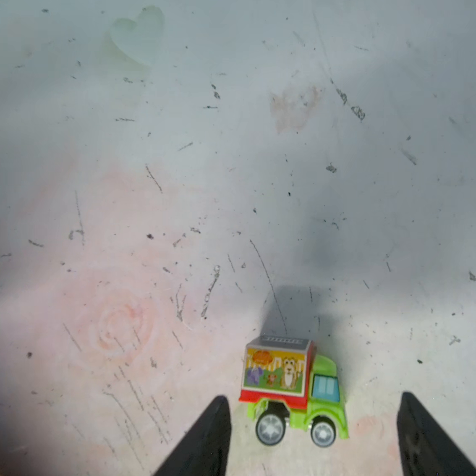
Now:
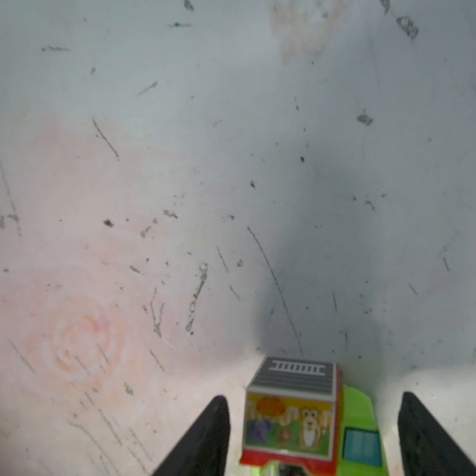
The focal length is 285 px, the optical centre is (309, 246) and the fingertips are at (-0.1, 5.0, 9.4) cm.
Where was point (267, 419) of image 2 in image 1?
[259, 367]
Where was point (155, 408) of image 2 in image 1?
[172, 378]
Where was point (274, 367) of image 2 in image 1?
[266, 339]
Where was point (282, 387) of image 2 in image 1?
[271, 346]
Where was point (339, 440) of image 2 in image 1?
[310, 382]
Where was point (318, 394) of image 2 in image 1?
[296, 349]
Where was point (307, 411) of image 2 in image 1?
[287, 360]
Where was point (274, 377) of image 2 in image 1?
[266, 343]
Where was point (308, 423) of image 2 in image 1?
[288, 369]
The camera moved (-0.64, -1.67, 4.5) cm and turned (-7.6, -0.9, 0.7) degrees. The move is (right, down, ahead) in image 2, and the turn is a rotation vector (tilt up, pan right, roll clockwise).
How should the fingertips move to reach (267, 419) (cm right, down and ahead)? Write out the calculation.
Match in image 1: (259, 367)
Lens distortion: small
With the camera's turn undone = (259, 367) rotated by (7.6, 0.9, -0.7) degrees = (267, 325)
Shift in y = 325 - 419 = -94 px
Pixels from centre = 325 - 246 = 79 px
Depth = (focal length · move down - pixels from centre · move ahead) / shift = (285 · (-1.67) - 79 · 4.5) / (-94) = (-475.95 - 355.5) / (-94) = -831.45 / (-94) = 8.8 cm
Right of the camera ≈ -1.3 cm
Down from the camera ≈ 5.0 cm
From the fingertips = (right, down, depth) - fingertips = (-1.3, 5.0, 8.8) - (-0.1, 5.0, 9.4) = (-1.2, 0.0, -0.6) cm
Would the fingertips close on that exact spot? yes
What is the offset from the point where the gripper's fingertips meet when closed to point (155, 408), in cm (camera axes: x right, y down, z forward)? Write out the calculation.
Match in image 1: (172, 378)
Lens distortion: small
With the camera's turn undone = (172, 378) rotated by (7.6, 0.9, -0.7) degrees = (185, 335)
Shift in y = 335 - 408 = -73 px
Pixels from centre = 335 - 246 = 89 px
Depth = (focal length · move down - pixels from centre · move ahead) / shift = (285 · (-1.67) - 89 · 4.5) / (-73) = (-475.95 - 400.5) / (-73) = -876.45 / (-73) = 12.0 cm
Right of the camera ≈ -6.6 cm
Down from the camera ≈ 6.4 cm
From the fingertips = (right, down, depth) - fingertips = (-6.6, 6.4, 12.0) - (-0.1, 5.0, 9.4) = (-6.5, 1.4, 2.6) cm
Would the fingertips close on that exact spot? no
